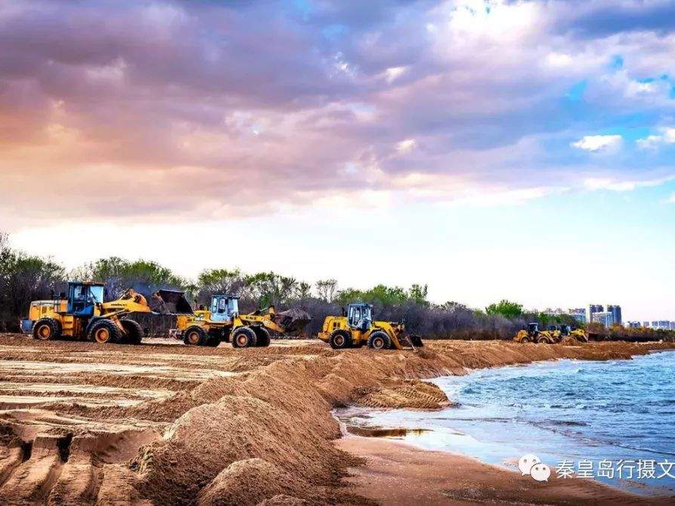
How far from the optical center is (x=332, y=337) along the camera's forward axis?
118 feet

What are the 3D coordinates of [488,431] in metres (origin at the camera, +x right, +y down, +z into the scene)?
(2.98, 3.52, 13.25)

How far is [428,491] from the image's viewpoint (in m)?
7.68

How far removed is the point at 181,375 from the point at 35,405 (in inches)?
274

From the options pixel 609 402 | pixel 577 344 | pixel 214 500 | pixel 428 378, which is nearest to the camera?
pixel 214 500

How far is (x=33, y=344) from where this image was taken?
2929 centimetres

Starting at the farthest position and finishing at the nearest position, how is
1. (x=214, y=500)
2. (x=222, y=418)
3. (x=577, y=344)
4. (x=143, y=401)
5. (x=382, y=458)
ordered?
(x=577, y=344)
(x=143, y=401)
(x=382, y=458)
(x=222, y=418)
(x=214, y=500)

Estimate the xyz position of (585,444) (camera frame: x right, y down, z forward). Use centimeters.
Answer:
(444, 343, 1199)

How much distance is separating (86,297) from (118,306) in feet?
5.15

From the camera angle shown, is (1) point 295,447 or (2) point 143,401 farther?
(2) point 143,401

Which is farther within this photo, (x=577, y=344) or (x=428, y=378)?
(x=577, y=344)

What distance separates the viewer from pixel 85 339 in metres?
32.1

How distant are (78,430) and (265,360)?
12373mm

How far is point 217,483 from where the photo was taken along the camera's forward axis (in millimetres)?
6269

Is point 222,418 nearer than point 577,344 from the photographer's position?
Yes

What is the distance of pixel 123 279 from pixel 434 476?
6067 cm

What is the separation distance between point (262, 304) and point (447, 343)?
1011 inches

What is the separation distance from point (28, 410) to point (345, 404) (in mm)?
8785

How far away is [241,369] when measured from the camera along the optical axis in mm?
18515

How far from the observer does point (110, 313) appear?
1268 inches

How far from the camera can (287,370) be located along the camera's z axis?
644 inches

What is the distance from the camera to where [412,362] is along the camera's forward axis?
94.1 ft

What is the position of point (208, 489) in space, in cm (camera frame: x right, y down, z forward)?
(-121, 223, 639)
